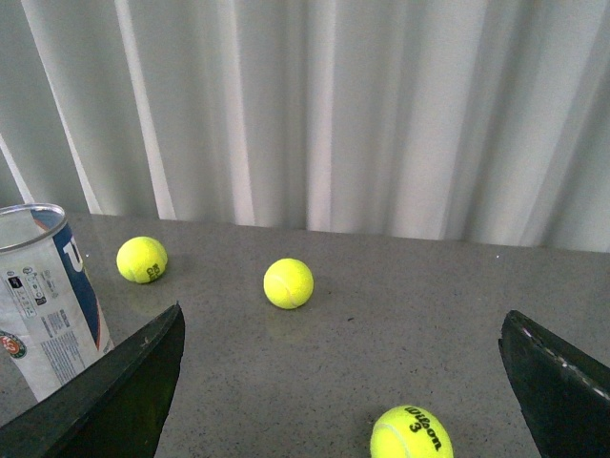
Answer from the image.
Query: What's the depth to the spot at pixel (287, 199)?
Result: 28.9 inches
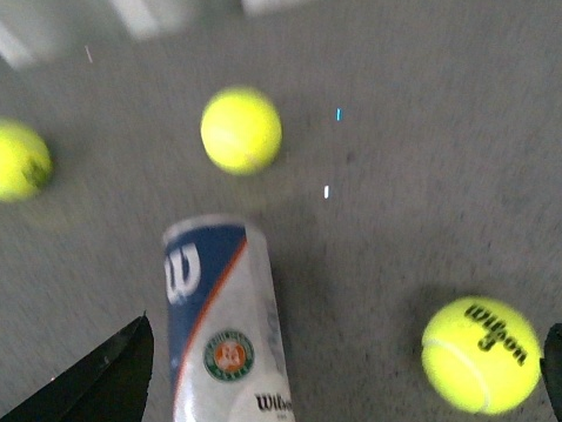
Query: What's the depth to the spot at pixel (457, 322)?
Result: 10.6 inches
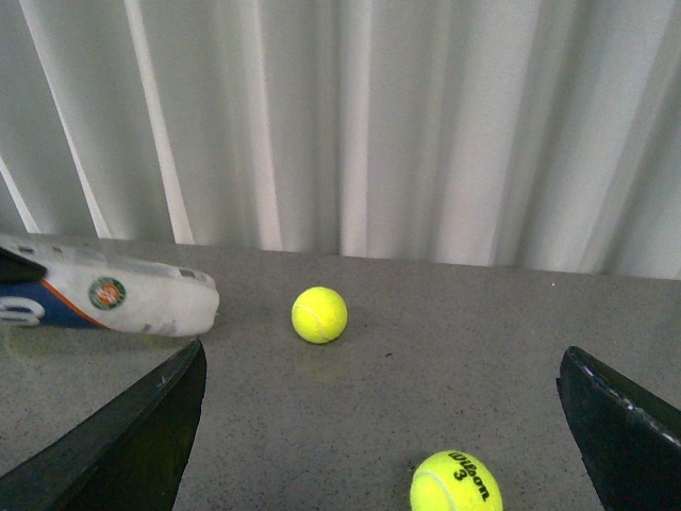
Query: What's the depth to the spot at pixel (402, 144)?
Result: 24.7 inches
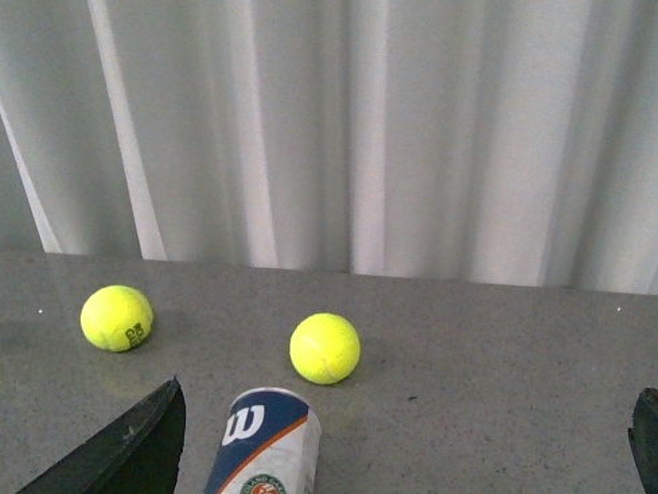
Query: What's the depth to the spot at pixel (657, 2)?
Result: 21.5 inches
